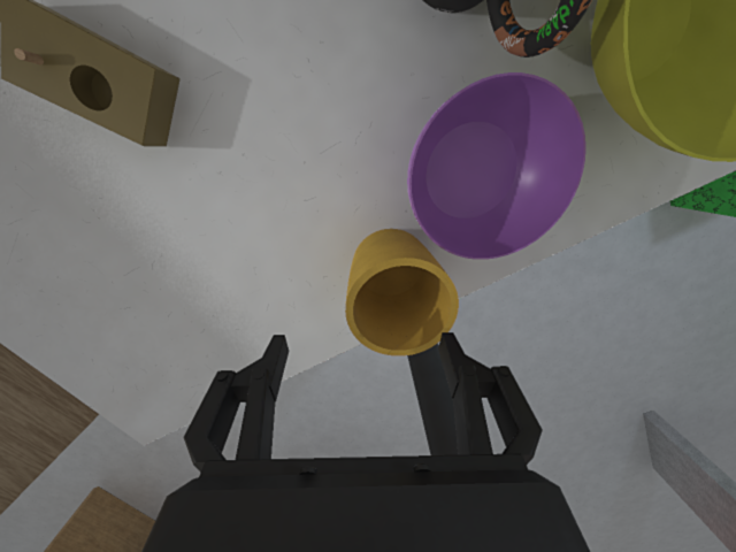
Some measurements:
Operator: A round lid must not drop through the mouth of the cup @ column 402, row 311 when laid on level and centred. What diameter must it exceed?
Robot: 55 millimetres.
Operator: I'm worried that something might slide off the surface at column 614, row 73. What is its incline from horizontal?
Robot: 74°.
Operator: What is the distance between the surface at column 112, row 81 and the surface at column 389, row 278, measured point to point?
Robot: 199 millimetres.
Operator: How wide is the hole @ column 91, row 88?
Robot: 21 millimetres.
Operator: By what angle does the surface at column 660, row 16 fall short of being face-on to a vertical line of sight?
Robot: 0°.
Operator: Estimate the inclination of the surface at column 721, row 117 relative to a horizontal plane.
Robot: 59°.
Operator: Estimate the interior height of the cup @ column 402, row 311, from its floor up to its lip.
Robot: 65 millimetres.
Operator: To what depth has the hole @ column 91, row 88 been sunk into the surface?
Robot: 13 millimetres.
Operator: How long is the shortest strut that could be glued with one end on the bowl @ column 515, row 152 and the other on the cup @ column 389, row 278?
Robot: 7 millimetres.
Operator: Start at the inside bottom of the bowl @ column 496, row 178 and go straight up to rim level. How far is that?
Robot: 37 millimetres.
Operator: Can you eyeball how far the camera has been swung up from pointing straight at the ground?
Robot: 24°.
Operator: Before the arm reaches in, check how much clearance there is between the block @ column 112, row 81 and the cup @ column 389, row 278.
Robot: 140 millimetres.
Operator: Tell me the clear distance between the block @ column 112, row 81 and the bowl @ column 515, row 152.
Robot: 142 millimetres.
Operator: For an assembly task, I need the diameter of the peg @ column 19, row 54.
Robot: 5 millimetres.
